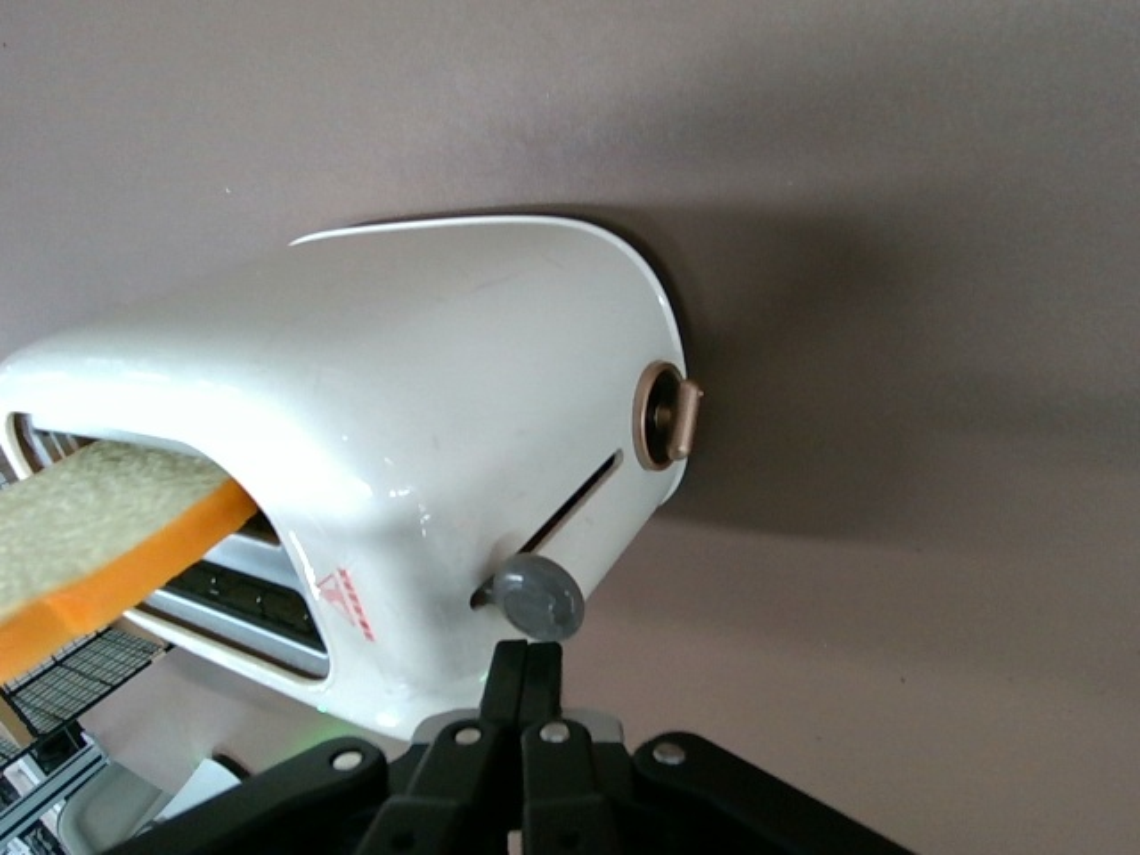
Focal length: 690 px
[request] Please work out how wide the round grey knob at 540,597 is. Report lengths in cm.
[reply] 2.3 cm
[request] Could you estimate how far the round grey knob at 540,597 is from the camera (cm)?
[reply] 16.3 cm
